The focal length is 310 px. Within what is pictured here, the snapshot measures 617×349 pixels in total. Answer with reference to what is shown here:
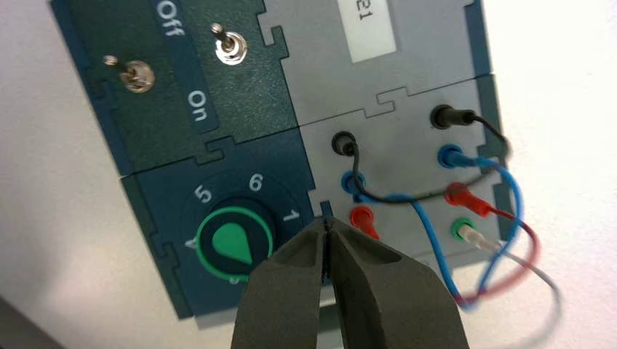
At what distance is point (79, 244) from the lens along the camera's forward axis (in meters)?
0.28

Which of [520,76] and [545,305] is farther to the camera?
[545,305]

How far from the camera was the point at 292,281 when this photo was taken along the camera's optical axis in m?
0.08

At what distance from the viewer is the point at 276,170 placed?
0.585 feet

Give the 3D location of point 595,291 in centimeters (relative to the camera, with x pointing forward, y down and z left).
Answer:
(23.7, 9.1, -22.2)

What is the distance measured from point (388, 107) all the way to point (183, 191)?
12.7 cm

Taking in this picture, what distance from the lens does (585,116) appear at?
0.679 ft

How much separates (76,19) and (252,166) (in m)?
0.12

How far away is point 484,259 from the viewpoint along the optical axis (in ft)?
0.62

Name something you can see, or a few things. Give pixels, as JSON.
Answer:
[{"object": "wires", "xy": [430, 233]}]

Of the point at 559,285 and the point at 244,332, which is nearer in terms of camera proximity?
the point at 244,332

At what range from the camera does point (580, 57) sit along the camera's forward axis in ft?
0.66

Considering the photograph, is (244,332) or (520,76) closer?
(244,332)

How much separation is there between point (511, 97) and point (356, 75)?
11.5 centimetres

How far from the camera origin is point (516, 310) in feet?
0.81

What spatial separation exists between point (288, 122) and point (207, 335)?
0.813 ft

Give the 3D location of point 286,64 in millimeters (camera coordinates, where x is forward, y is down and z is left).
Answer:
(167, -59, 11)

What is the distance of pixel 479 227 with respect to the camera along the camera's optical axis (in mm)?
185
